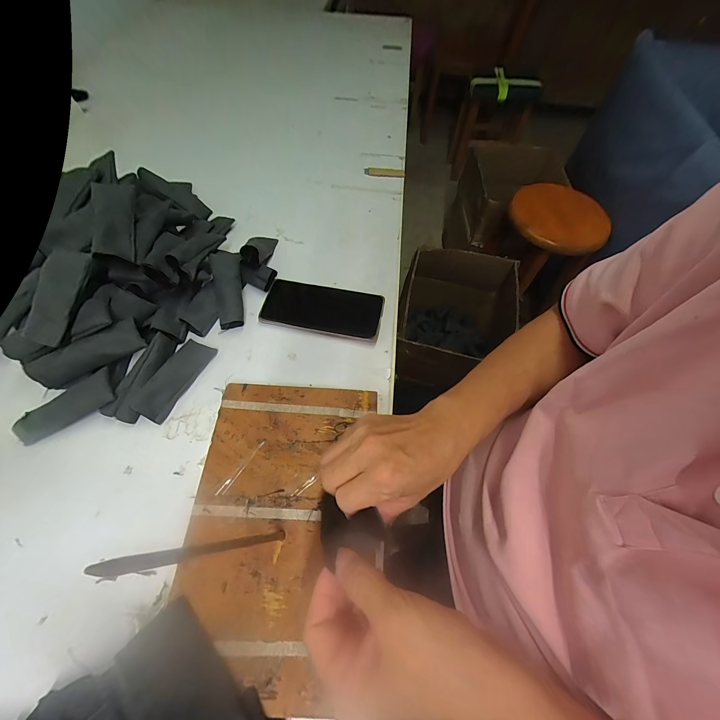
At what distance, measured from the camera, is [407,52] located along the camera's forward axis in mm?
802

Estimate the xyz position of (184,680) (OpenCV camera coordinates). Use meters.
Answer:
(-0.135, 0.247, 0.238)

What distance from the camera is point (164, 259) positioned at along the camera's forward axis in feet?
1.20

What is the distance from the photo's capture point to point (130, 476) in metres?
0.33

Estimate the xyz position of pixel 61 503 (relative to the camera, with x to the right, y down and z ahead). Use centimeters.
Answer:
(-29.9, 14.3, 31.0)

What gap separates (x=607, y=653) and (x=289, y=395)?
31.7 centimetres

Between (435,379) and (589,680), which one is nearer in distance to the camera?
(589,680)

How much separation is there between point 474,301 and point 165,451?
0.96m

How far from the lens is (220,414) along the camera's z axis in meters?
0.34

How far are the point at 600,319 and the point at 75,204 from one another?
54.1cm

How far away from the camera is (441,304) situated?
105.0cm

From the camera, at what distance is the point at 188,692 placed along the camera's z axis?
235 millimetres

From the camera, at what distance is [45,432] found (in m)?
0.33

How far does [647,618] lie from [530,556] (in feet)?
0.25

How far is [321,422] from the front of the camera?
0.34 m

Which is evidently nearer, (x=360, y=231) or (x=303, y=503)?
(x=303, y=503)

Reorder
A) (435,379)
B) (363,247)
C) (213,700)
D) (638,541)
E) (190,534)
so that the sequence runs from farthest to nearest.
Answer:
(435,379) > (363,247) > (190,534) > (213,700) > (638,541)

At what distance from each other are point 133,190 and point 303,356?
276 millimetres

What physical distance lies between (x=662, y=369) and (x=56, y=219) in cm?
56.7

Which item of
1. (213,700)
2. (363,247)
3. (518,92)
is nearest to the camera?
(213,700)

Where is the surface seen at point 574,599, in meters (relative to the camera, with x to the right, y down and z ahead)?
(0.143, 0.159, 0.206)

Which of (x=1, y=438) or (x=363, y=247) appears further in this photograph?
(x=363, y=247)

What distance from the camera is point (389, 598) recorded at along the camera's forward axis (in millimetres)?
167
